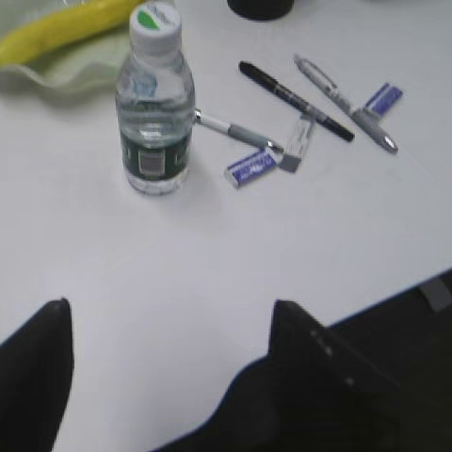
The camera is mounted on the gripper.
vertical distance from gripper axis to the bottle at (155, 87) (end-effector frame)?
About 1.6 inches up.
to reach the grey pen at (361, 117) do the jaws go right?
yes
left or right of the gripper, the banana at (68, 25)?
Left, judging by the image.
